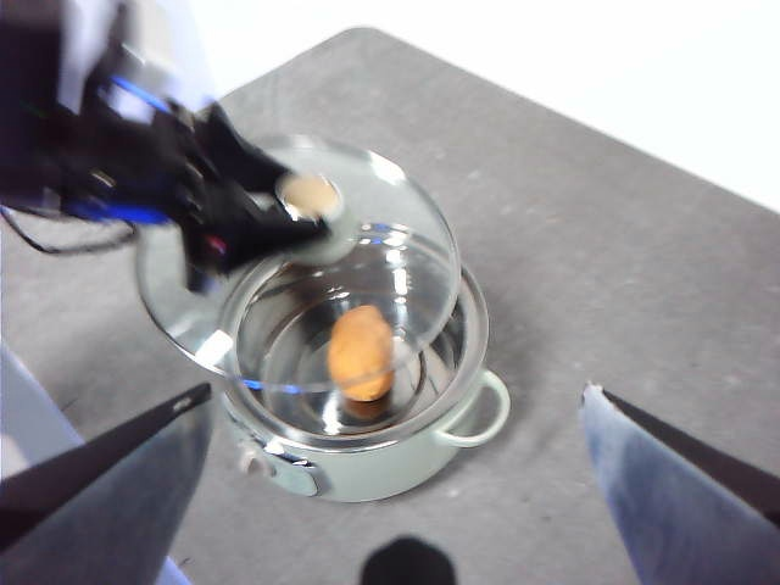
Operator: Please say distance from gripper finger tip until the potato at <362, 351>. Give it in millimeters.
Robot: Something like 367mm.
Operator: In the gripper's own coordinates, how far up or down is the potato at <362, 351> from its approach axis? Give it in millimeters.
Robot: It's 159mm down.
